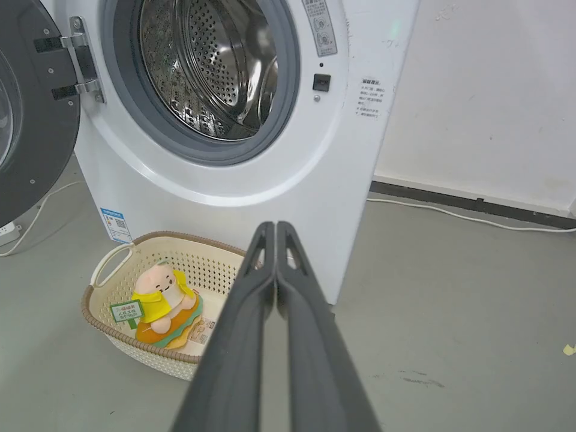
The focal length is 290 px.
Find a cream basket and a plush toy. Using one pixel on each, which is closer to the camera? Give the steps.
Cream basket: at (199, 257), depth: about 64.3 cm
Plush toy: at (172, 305), depth: about 54.5 cm
Depths: 54.5 < 64.3
Answer: plush toy
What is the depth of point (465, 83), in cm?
77.3
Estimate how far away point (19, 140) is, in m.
0.46
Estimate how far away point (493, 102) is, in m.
0.78
